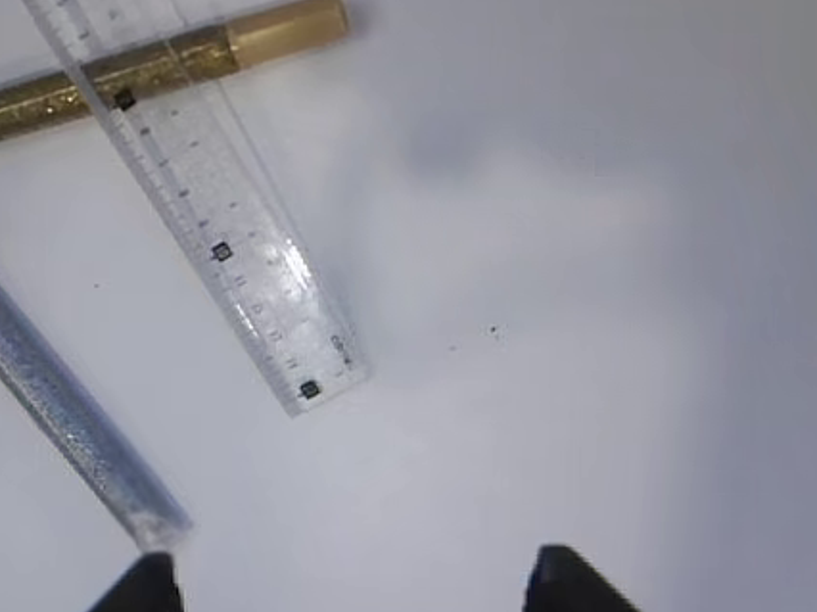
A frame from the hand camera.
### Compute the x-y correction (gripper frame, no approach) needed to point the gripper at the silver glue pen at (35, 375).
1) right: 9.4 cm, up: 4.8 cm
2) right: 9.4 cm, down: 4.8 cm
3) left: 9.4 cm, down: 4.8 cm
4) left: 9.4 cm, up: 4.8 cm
3

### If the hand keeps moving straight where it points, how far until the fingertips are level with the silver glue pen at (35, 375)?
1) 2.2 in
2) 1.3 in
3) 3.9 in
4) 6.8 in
4

